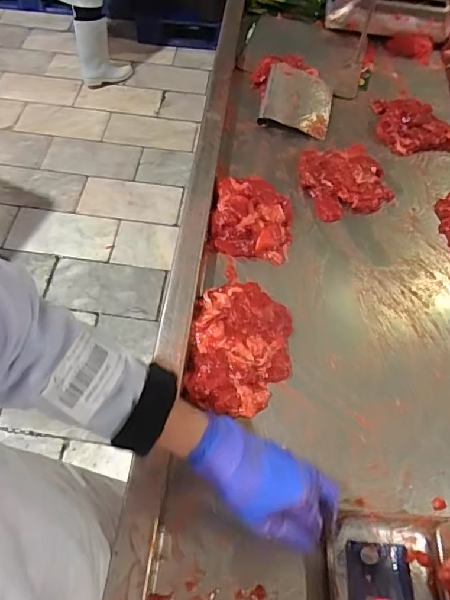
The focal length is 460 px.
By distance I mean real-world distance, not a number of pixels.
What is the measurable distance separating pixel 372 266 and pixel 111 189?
4.231 ft

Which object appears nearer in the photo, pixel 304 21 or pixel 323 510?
pixel 323 510

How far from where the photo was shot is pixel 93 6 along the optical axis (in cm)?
187.7

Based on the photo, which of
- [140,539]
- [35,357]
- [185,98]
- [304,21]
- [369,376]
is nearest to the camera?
[35,357]

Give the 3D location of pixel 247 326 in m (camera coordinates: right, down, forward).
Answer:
(0.029, 0.034, 0.610)

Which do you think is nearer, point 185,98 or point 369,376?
point 369,376

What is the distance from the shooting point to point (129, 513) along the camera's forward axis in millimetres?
483

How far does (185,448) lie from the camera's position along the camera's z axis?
16.53 inches

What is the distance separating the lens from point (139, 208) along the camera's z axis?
1.73 m

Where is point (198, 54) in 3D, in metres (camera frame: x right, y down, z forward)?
(-0.134, -1.252, 2.222)

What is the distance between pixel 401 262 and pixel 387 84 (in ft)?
1.44

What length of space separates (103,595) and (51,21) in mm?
2763

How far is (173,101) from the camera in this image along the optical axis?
206.0cm

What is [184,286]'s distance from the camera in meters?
0.62

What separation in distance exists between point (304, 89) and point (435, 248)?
0.38 m

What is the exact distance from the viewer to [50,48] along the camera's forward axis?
7.261 ft

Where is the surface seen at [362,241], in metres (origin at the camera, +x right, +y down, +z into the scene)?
(0.219, -0.095, 0.735)

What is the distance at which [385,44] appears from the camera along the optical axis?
38.51 inches

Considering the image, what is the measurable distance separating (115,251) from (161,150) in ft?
1.73

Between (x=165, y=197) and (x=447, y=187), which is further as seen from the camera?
(x=165, y=197)

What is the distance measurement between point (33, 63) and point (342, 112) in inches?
76.50

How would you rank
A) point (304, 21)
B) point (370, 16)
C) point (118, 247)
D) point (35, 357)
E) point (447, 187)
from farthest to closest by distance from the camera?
1. point (118, 247)
2. point (304, 21)
3. point (370, 16)
4. point (447, 187)
5. point (35, 357)

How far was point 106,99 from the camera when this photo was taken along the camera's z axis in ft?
6.86
